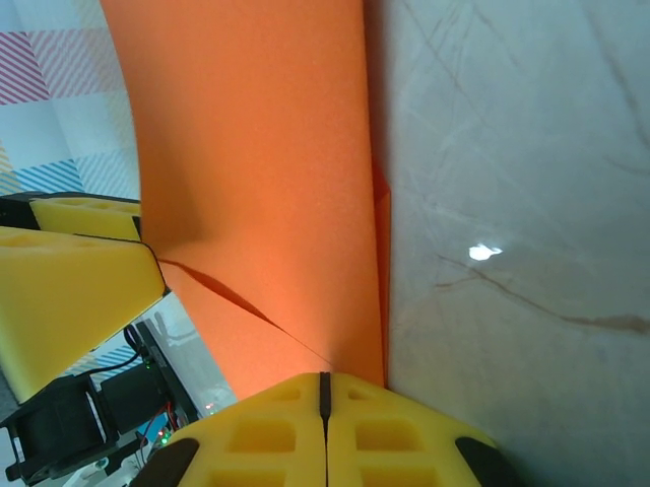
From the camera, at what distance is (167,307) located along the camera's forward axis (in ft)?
1.00

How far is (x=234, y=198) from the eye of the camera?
95 mm

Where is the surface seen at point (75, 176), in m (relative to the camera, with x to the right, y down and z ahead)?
(-0.370, -0.105, 0.599)

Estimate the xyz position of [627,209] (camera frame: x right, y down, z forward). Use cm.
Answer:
(2.9, -0.3, 3.7)

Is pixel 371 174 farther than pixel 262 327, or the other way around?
pixel 262 327

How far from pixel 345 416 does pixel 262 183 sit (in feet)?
0.16

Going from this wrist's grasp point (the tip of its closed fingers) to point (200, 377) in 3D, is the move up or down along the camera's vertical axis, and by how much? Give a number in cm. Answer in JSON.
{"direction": "down", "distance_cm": 6.1}

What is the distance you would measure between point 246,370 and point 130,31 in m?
0.11

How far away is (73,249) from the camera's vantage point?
9.4 centimetres

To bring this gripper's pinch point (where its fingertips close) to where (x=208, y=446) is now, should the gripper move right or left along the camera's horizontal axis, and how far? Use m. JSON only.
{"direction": "left", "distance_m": 0.019}

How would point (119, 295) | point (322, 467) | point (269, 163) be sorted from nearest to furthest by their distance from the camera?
point (322, 467), point (269, 163), point (119, 295)

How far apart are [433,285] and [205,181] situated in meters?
0.07

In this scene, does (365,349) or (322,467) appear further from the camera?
(365,349)

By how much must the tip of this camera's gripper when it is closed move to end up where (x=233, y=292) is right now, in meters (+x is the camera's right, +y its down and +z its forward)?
(-0.027, -0.021, 0.023)

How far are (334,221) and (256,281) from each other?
0.04 meters

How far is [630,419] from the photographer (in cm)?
4.4

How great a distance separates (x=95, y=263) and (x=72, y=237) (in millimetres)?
14

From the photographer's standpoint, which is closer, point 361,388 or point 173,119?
point 361,388

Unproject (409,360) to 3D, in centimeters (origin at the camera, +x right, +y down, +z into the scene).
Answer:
(1.6, 2.1, 7.3)

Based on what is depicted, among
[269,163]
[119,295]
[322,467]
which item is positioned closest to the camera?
[322,467]

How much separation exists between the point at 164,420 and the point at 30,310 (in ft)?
1.54

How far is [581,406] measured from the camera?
4.8 centimetres

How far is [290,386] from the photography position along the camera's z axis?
0.08 m

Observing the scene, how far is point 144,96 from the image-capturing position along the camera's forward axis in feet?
0.37

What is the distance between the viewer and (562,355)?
4.8cm

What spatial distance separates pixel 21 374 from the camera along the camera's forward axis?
88 mm

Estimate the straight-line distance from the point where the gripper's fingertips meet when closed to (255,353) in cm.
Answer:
3.6
